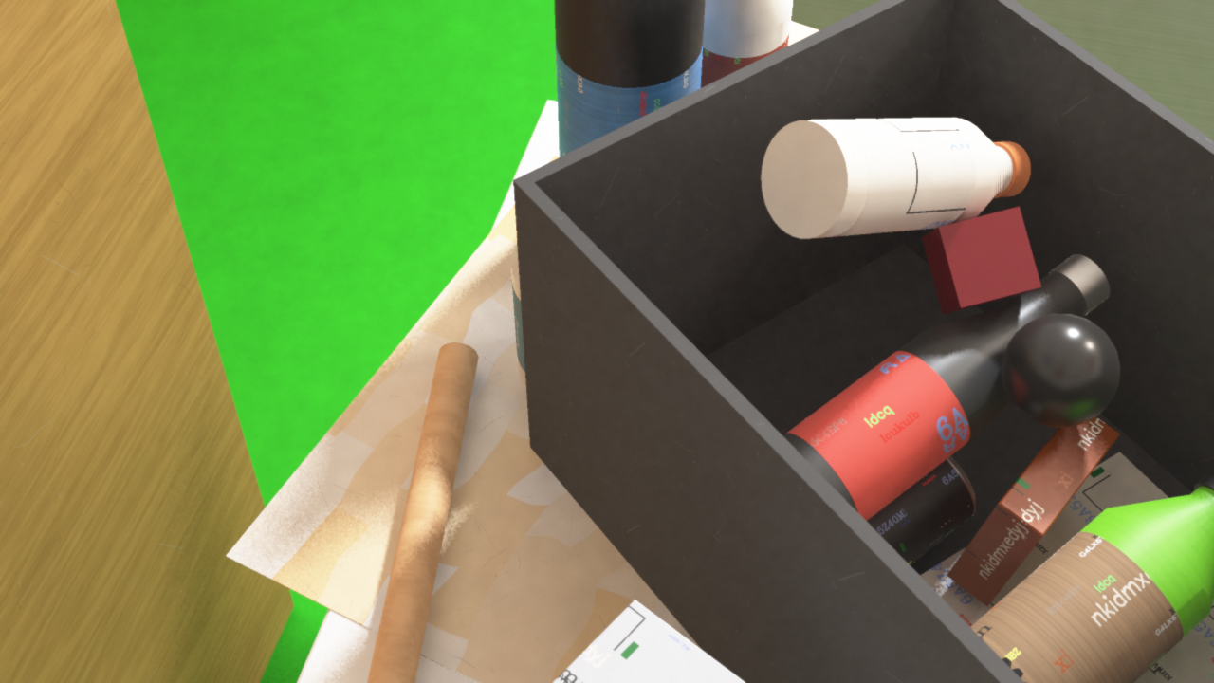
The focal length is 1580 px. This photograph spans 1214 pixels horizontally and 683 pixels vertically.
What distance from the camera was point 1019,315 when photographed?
0.83 meters

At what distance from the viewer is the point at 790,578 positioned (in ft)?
2.34

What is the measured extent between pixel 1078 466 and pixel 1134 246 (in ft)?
0.45

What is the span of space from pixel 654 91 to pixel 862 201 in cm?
20.7

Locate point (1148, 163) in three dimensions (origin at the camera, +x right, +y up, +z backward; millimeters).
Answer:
(282, 93, -823)

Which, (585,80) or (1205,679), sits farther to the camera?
(585,80)

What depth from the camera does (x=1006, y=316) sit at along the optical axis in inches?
32.67

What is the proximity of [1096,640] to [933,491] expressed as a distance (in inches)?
5.15

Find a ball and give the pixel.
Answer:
(1060, 370)

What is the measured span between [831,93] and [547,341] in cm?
21.2

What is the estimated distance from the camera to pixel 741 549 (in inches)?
29.33

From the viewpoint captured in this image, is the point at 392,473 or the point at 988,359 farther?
the point at 392,473

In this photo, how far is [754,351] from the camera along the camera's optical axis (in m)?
0.98

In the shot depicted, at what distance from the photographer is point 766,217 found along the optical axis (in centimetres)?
92.0

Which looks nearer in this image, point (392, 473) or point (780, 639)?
point (780, 639)

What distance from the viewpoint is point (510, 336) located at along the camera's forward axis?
99.5cm

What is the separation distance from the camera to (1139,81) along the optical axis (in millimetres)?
1369

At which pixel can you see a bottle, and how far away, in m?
(931, 394), 0.799 m

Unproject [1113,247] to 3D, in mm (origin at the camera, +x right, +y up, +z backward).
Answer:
(281, 52, -875)
